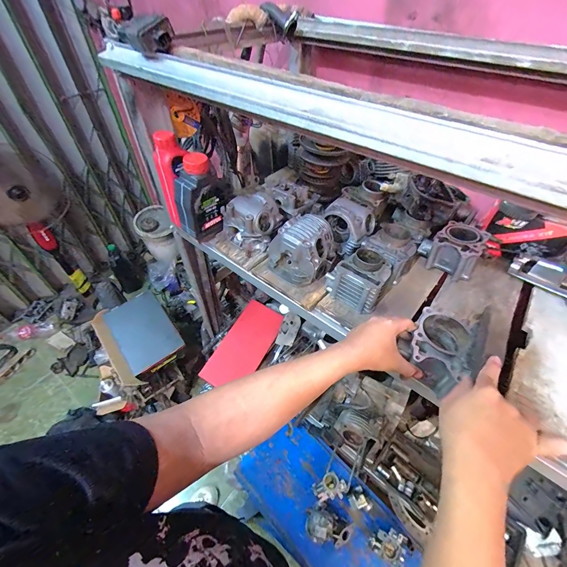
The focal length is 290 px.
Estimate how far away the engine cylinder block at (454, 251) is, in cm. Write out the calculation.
Edges: (476, 227), (453, 280)
Real span ≈ 13.4 cm
Span in pixels = √((476 − 453)² + (280 − 227)²) = 58 px
Distance from the camera = focal length × real span / span in pixels = 290 × 13.4 / 58 = 67.0 cm
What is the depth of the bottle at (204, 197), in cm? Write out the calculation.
Edges: (199, 152), (199, 241)
Real span ≈ 21.0 cm
Span in pixels = 241 − 152 = 89 px
Distance from the camera = focal length × real span / span in pixels = 290 × 21.0 / 89 = 68.4 cm
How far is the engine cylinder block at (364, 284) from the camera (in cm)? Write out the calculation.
Edges: (377, 251), (344, 304)
Real span ≈ 13.0 cm
Span in pixels = √((377 − 344)² + (304 − 251)²) = 62 px
Distance from the camera = focal length × real span / span in pixels = 290 × 13.0 / 62 = 60.8 cm
